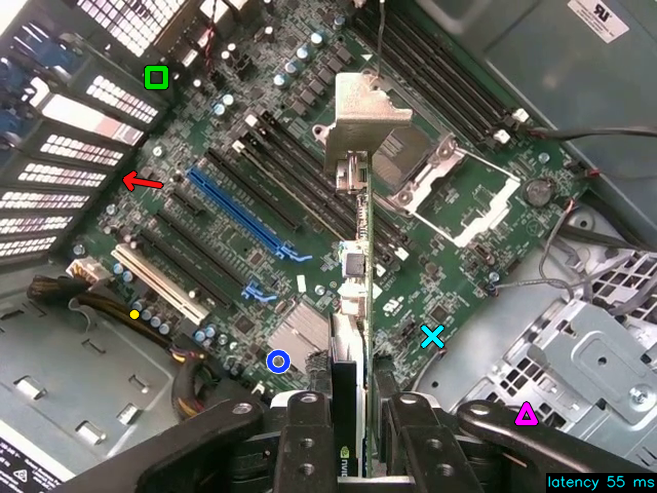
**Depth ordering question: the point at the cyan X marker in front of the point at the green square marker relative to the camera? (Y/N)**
N

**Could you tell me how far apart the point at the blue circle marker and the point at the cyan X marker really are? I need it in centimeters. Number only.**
12.8

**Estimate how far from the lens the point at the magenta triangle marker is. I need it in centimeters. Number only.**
29.6

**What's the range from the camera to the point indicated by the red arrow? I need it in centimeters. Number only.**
31.3

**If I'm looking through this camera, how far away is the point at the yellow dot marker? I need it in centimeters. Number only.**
31.7

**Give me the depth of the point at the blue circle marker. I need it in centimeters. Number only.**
33.1

